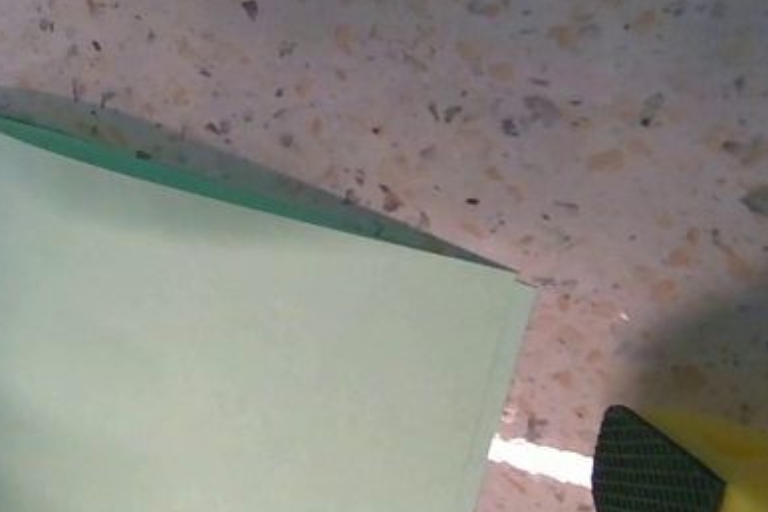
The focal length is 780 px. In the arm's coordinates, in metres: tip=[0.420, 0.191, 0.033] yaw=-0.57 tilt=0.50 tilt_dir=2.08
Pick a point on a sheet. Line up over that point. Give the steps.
Sheet: at (235, 411)
Where the gripper would land: (355, 364)
Gap right in the picture: about -0.021 m
Gap up in the picture: about -0.013 m
Picture right, in the arm's axes = (cos(yaw), sin(yaw)) = (cos(-0.57), sin(-0.57)) = (0.842, -0.540)
Picture up, in the arm's axes = (-sin(yaw), cos(yaw)) = (0.540, 0.842)
Move = gap right * picture right + gap up * picture up = -0.021 * (0.842, -0.540) + (-0.013) * (0.540, 0.842) = (-0.025, 0.000) m
New position = tip + move = (0.420, 0.191) + (-0.025, 0.000) = (0.395, 0.191) m
Distance to move = sqrt((-0.025)^2 + 0.000^2) = 0.025 m
Lined up to begin with (within 0.02 m)? 0.025 >= 0.02, so no
